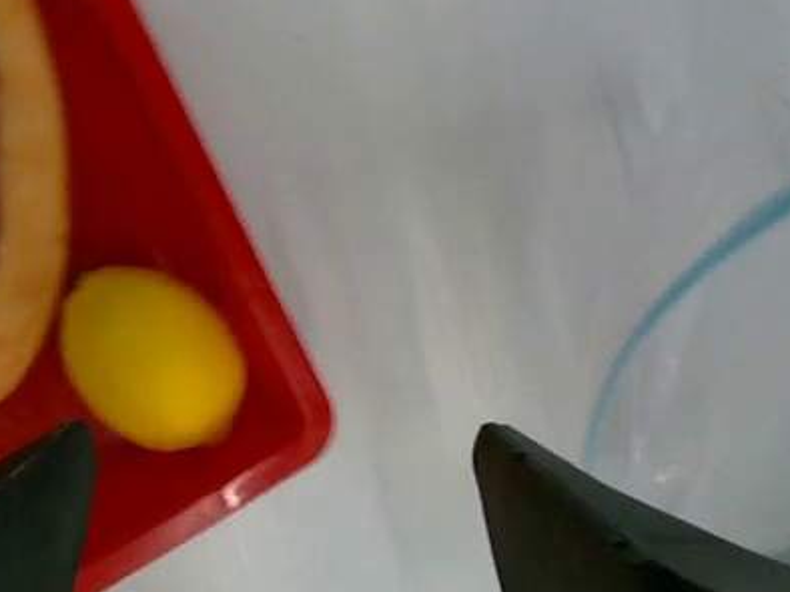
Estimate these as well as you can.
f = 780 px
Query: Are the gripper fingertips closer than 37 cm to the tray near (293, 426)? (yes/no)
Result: Yes.
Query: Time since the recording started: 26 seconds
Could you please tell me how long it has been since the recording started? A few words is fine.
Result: 26 seconds
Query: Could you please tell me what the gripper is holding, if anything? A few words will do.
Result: Nothing, it appears empty
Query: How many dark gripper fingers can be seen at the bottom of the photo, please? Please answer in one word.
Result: Two
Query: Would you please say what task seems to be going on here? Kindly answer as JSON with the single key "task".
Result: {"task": "unclear, possibly picking or placing items at a container"}
